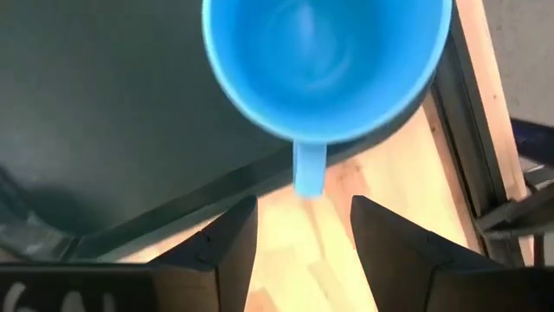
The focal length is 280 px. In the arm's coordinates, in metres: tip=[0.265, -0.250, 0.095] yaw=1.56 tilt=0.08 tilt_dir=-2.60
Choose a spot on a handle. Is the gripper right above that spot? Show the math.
Handle: at (308, 152)
Going straight down, the gripper lands at: (298, 145)
Offset right in the picture ≈ 0.002 m
Offset up in the picture ≈ 0.019 m, ignoring height (the point only appears below the landing spot because of the viewpoint)
Picture right, in the arm's axes = (cos(yaw), sin(yaw)) = (cos(1.56), sin(1.56)) = (0.011, 1.000)
Picture up, in the arm's axes = (-sin(yaw), cos(yaw)) = (-1.000, 0.011)
Move = offset right × picture right + offset up × picture up = 0.002 × (0.011, 1.000) + 0.019 × (-1.000, 0.011) = (-0.019, 0.002) m
New position = tip + move = (0.265, -0.250) + (-0.019, 0.002) = (0.246, -0.248) m
Distance to move = √((-0.019)² + 0.002²) = 0.019 m
Lined up (within 0.02 m)? 0.019 < 0.02, so yes
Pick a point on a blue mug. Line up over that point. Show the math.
Blue mug: at (324, 63)
Going straight down, the gripper lands at: (298, 145)
Offset right in the picture ≈ 0.015 m
Offset up in the picture ≈ 0.055 m
Picture right, in the arm's axes = (cos(yaw), sin(yaw)) = (cos(1.56), sin(1.56)) = (0.011, 1.000)
Picture up, in the arm's axes = (-sin(yaw), cos(yaw)) = (-1.000, 0.011)
Move = offset right × picture right + offset up × picture up = 0.015 × (0.011, 1.000) + 0.055 × (-1.000, 0.011) = (-0.055, 0.016) m
New position = tip + move = (0.265, -0.250) + (-0.055, 0.016) = (0.210, -0.234) m
Distance to move = √((-0.055)² + 0.016²) = 0.057 m
Lined up before moving (within 0.02 m)? 0.057 ≥ 0.02, so no
